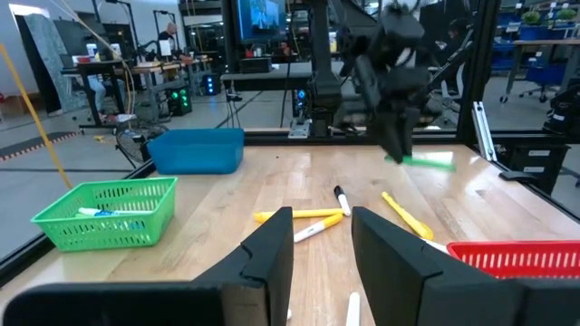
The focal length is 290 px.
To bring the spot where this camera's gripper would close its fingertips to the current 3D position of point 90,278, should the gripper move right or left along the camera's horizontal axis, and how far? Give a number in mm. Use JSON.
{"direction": "left", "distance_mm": 248}

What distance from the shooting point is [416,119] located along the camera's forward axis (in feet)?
1.523

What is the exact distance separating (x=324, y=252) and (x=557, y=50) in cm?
542.5

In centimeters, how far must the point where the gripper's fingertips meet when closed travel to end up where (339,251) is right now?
28.0

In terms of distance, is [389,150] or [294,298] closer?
[294,298]

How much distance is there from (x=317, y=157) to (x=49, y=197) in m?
2.620

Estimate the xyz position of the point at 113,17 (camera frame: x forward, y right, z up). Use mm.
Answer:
(4266, -2624, 2180)

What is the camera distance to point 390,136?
45.2 cm

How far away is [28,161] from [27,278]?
3782 millimetres

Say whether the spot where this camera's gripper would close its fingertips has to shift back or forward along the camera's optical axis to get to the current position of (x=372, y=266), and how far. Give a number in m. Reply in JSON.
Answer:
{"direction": "back", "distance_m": 0.025}

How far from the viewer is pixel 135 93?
413.3cm

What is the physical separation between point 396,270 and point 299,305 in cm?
25.4

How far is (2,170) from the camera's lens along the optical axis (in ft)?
9.567

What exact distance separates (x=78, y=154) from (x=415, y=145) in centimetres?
379.1

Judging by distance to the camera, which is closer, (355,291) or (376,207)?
(355,291)

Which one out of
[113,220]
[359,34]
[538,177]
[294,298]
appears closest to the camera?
[294,298]

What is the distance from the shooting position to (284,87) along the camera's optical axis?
110.9 cm

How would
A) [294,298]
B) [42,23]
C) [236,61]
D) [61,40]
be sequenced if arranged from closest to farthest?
[294,298] < [236,61] < [61,40] < [42,23]

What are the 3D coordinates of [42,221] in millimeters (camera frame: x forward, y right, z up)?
(352, -304, -67)

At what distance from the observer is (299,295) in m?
0.307

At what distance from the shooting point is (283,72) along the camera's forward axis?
3.700ft

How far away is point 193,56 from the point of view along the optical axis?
4.767 metres

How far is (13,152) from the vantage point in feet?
11.093

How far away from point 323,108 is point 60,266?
59.7cm

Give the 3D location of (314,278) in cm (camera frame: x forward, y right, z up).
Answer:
(32.9, 2.4, -12.6)

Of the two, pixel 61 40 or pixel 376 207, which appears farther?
pixel 61 40

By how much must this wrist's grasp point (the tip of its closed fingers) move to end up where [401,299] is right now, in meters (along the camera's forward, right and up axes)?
(-0.041, 0.015, -0.012)
